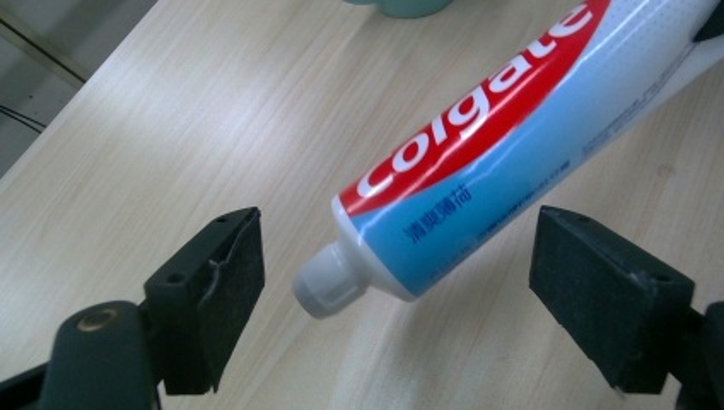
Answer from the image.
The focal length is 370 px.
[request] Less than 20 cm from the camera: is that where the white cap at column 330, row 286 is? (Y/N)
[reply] Y
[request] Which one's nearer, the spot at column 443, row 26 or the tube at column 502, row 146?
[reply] the tube at column 502, row 146
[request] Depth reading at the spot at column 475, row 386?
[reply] 14.2 cm
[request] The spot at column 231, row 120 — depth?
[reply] 25.8 cm
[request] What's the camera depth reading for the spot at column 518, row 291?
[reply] 15.1 cm
